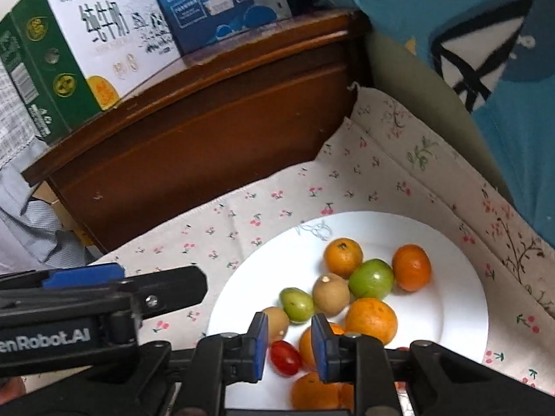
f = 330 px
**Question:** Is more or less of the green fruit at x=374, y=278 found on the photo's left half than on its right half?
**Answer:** less

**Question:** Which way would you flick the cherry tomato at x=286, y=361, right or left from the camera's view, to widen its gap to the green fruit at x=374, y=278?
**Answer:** left

